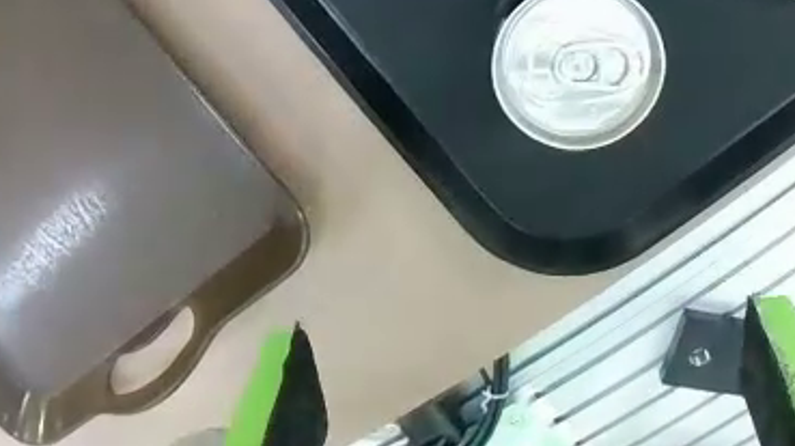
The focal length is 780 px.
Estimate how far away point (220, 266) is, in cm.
39.0
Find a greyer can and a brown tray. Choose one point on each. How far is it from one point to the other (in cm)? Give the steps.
Greyer can: at (580, 46), depth ≈ 22.8 cm
Brown tray: at (5, 147), depth ≈ 37.4 cm
Gap across the image ≈ 29.4 cm
Depth gap = 37.4 - 22.8 = 14.6 cm
Straight-line distance = √(gap across the image² + depth gap²) = √(29.4² + 14.6²) = 32.8 cm
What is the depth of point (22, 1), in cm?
34.8
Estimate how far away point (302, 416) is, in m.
0.120
